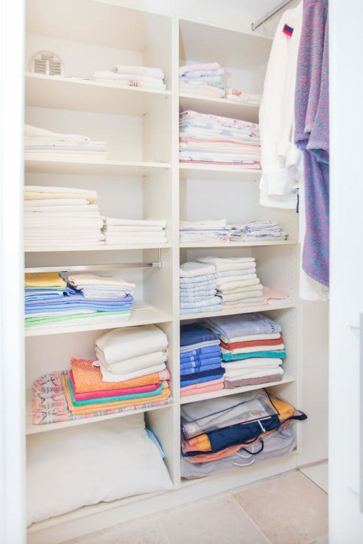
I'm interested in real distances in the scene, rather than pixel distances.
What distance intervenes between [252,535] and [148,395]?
0.69 m

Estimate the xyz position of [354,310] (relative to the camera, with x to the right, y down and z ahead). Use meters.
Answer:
(0.37, 0.08, 0.88)

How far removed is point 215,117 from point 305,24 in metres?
0.68

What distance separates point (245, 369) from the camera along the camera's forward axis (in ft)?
6.44

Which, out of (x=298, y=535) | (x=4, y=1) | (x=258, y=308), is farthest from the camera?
(x=258, y=308)

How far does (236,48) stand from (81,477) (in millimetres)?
2102

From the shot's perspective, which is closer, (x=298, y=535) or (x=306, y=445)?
(x=298, y=535)

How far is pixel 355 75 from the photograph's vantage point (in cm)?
86

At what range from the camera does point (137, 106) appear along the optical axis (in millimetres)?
1916

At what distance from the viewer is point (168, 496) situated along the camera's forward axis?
181cm

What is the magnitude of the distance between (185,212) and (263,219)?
0.43m

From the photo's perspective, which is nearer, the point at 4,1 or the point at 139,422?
the point at 4,1

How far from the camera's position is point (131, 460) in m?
1.78

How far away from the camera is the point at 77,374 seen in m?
1.72

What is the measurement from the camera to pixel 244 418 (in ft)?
6.34

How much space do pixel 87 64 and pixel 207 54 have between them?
609 mm

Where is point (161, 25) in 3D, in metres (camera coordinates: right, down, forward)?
(-0.08, -1.04, 1.72)

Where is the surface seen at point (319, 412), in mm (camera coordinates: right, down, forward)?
(710, 725, 2092)

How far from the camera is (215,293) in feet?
6.26

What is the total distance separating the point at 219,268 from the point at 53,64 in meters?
1.14

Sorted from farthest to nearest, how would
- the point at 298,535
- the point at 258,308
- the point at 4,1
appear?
the point at 258,308
the point at 298,535
the point at 4,1

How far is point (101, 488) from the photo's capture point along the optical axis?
167 centimetres

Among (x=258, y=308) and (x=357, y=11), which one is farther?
(x=258, y=308)
